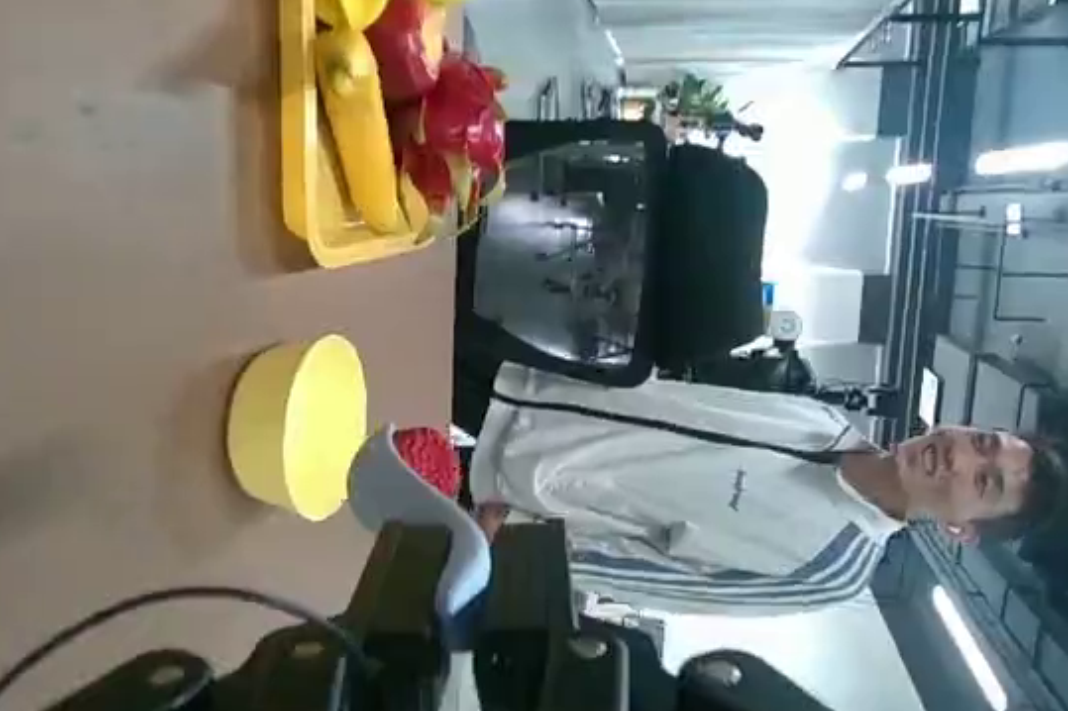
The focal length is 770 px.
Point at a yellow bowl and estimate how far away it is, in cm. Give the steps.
Location: (286, 448)
Opposite edges: (297, 343), (297, 511)
Apparent span = 511 - 343 = 168 px
Actual span ≈ 10.2 cm
Distance = focal length · actual span / apparent span = 770 · 10.2 / 168 = 46.7 cm
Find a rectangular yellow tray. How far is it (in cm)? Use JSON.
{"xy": [308, 155], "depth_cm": 48.3}
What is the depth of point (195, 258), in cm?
42.8
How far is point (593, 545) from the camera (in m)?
1.361
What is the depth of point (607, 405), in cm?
138.0
